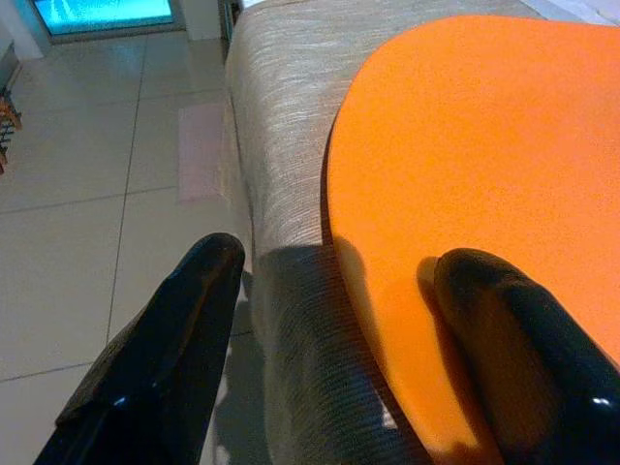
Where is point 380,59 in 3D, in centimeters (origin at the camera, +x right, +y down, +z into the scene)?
(2.8, -7.2, 16.3)

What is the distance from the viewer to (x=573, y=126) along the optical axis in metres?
0.15

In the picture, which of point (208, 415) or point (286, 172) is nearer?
point (208, 415)

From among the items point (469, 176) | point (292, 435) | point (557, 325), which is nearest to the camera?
point (557, 325)

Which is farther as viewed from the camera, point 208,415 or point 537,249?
point 537,249

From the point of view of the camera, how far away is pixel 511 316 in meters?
0.07

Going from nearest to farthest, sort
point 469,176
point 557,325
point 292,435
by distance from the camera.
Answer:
point 557,325 → point 292,435 → point 469,176

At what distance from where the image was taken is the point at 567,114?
0.15 m

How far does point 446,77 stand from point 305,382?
129 millimetres

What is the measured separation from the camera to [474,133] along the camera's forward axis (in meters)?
0.14

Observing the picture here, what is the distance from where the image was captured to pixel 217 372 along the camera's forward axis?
0.09 m

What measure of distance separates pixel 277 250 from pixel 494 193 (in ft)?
0.24

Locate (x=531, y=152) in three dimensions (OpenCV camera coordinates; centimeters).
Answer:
(7.6, -2.8, 13.6)

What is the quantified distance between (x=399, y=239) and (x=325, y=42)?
0.477ft

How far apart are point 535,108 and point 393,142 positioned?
64 millimetres

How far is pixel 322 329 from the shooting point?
10.9 cm

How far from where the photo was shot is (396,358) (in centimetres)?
9.1

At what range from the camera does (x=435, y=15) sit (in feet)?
0.74

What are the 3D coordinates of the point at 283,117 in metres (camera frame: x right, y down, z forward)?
(-0.013, -0.050, 0.171)

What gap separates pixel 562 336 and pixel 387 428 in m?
0.04

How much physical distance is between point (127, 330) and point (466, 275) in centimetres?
7.0

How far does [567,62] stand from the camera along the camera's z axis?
0.17m

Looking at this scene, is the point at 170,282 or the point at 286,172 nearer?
the point at 170,282
